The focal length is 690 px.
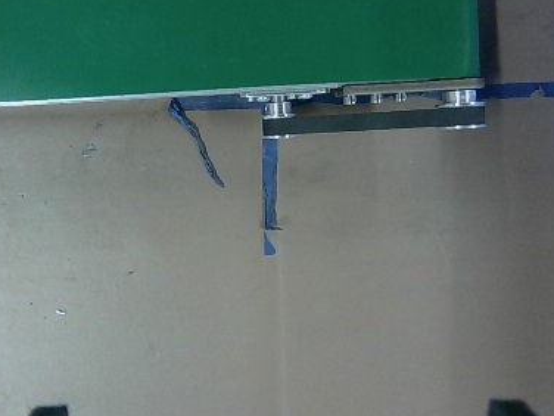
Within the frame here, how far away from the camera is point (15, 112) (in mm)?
429

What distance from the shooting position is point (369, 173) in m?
0.46

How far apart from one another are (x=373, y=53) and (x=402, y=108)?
0.04 meters

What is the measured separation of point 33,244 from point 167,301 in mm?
96

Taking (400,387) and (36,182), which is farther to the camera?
(400,387)

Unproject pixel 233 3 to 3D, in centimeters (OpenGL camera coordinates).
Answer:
(-2.4, 11.1, -36.8)

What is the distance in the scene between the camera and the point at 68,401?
1.493 feet

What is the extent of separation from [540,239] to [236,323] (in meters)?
0.21

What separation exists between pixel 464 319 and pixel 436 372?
4.1cm

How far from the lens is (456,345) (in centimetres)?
47.8

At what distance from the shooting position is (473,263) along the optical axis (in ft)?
1.55

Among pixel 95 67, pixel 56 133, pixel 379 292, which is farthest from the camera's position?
pixel 379 292

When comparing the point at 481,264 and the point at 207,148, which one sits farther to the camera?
the point at 481,264

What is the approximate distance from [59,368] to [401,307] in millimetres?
231

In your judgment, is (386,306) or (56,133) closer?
(56,133)

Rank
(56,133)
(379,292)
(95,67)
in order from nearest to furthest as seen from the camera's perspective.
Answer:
(95,67) < (56,133) < (379,292)

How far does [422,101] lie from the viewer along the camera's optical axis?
0.39 meters

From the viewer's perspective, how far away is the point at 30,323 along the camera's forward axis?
0.45 meters

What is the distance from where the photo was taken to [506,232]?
0.47 m

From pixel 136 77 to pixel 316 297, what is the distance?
0.633ft

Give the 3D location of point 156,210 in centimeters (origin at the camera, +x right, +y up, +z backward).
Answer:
(-7.9, -0.2, -44.6)

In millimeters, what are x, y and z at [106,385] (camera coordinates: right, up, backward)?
(-114, -118, -457)

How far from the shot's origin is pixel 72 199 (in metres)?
0.44
